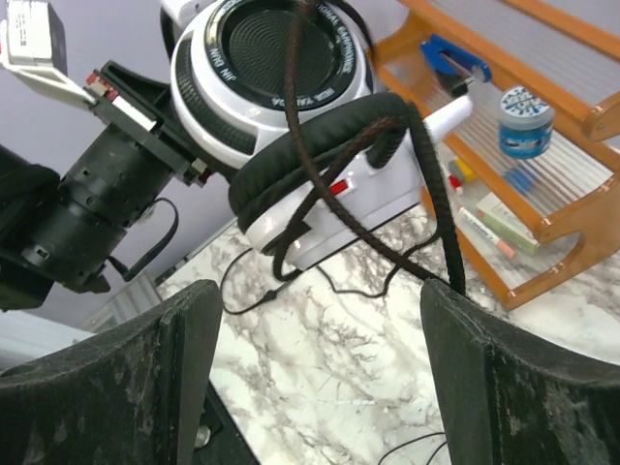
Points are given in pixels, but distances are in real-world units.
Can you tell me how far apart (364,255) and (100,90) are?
516 millimetres

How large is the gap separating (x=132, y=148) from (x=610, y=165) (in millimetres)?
513

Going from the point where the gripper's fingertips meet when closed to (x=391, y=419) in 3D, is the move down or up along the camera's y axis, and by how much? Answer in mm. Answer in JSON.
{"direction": "down", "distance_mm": 230}

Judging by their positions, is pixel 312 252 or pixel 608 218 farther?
pixel 608 218

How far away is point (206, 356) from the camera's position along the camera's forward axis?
0.134 m

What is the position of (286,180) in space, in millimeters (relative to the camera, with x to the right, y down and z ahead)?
(-9, -20, 162)

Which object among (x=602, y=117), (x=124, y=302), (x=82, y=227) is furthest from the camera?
(x=124, y=302)

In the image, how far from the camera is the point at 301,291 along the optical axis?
0.723 m

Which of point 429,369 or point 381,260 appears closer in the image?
point 429,369

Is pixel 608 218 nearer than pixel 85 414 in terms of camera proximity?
No

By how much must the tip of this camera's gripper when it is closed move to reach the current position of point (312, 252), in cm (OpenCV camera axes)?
(-0.2, -1.1, 2.9)

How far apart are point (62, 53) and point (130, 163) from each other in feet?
0.303

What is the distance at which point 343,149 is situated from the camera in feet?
0.514

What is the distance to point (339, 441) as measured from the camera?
561 millimetres

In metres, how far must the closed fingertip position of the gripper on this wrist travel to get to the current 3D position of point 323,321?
0.540

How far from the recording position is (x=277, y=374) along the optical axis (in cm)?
65.0

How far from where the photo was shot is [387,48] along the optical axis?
30.23 inches

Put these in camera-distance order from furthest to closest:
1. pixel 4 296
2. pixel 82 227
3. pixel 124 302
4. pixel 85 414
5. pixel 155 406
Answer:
1. pixel 124 302
2. pixel 4 296
3. pixel 82 227
4. pixel 155 406
5. pixel 85 414

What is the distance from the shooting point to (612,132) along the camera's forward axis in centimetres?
36.6

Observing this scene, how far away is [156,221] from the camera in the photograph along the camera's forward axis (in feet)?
2.737

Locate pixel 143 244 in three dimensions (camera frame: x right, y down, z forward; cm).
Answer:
(-32.6, 2.4, 84.5)

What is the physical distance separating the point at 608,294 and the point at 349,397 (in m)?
0.383

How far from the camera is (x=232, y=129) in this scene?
0.177 m

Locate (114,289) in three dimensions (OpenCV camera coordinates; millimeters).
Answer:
(-398, 116, 879)

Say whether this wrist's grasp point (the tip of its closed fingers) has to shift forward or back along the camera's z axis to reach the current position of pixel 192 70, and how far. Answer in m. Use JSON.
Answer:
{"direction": "forward", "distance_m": 0.029}

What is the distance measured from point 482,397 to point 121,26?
71.8cm
